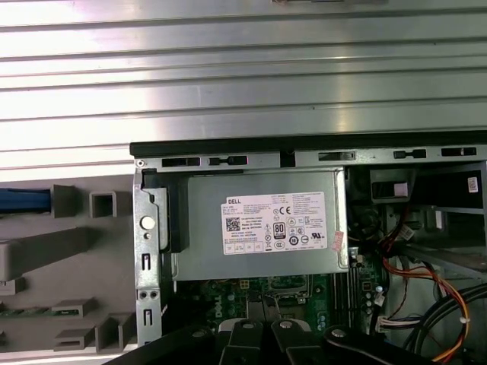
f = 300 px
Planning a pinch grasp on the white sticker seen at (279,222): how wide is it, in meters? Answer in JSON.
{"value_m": 0.042}

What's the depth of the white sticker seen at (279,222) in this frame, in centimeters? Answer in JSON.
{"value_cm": 22.3}

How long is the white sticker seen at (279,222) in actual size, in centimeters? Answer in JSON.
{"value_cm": 7.6}

